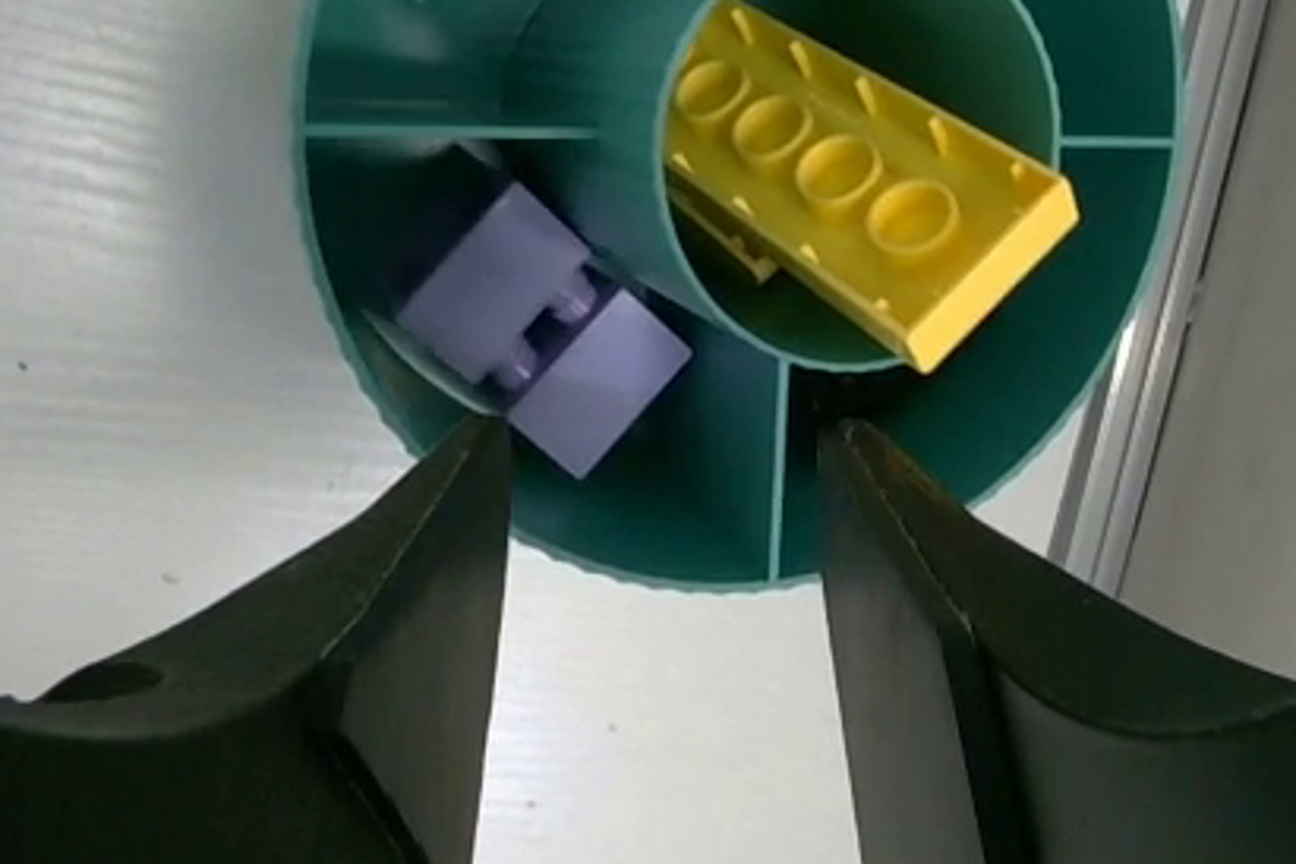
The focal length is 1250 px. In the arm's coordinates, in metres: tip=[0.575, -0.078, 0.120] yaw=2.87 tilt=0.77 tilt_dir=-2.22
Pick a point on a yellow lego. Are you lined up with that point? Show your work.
Yellow lego: at (903, 212)
Where the gripper would land, going straight down: (526, 326)
Gap right in the picture ≈ 0.042 m
Gap up in the picture ≈ 0.023 m
Picture right, in the arm's axes = (cos(yaw), sin(yaw)) = (cos(2.87), sin(2.87)) = (-0.963, 0.268)
Picture up, in the arm's axes = (-sin(yaw), cos(yaw)) = (-0.268, -0.963)
Move = gap right * picture right + gap up * picture up = 0.042 * (-0.963, 0.268) + 0.023 * (-0.268, -0.963) = (-0.047, -0.011) m
Target = tip + move = (0.575, -0.078) + (-0.047, -0.011) = (0.528, -0.089) m
Length of the move = sqrt((-0.047)^2 + (-0.011)^2) = 0.048 m
Lined up (within 0.02 m)? 0.048 >= 0.02, so no
